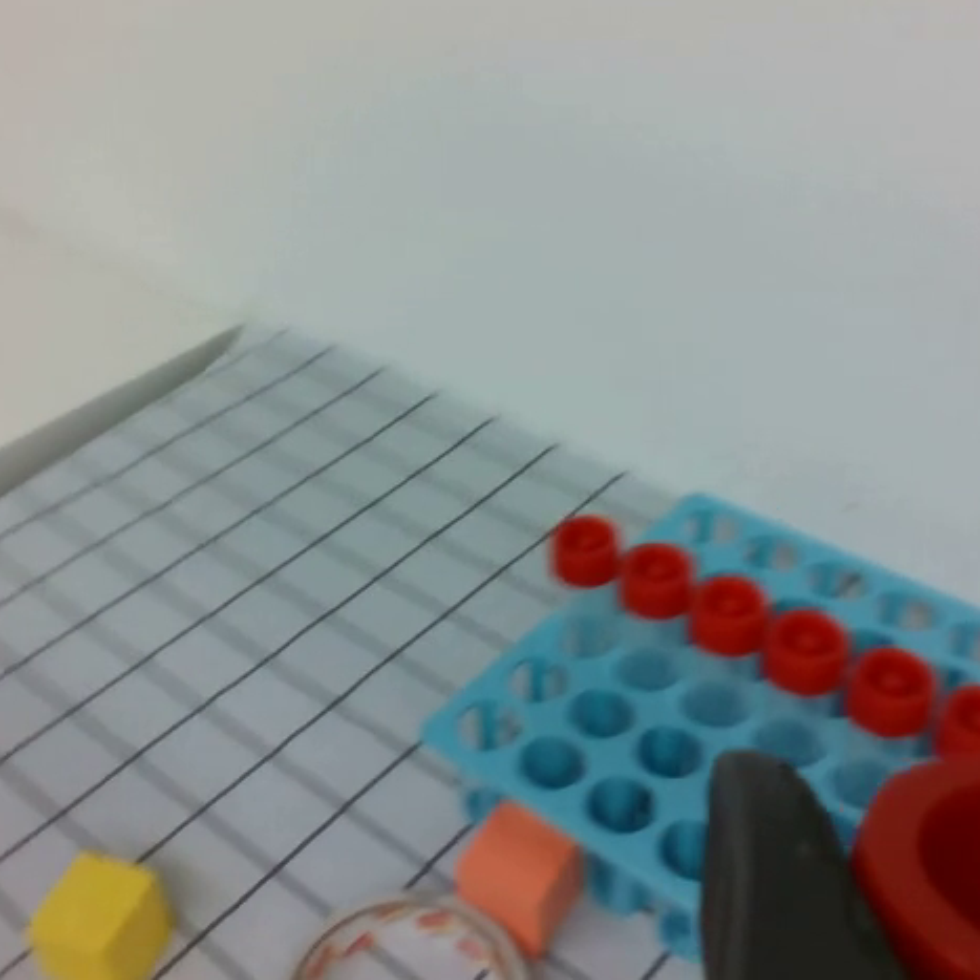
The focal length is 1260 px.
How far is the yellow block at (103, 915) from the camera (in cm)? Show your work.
True span ≈ 5.0 cm
Edge pixels: (34, 915), (168, 915)
Span in pixels = 168 - 34 = 134 px
Distance from the camera = focal length · true span / span in pixels = 1260 · 5.0 / 134 = 47.0 cm
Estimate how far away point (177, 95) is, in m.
0.857
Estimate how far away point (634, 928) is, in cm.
48.3
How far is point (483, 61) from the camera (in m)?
0.661
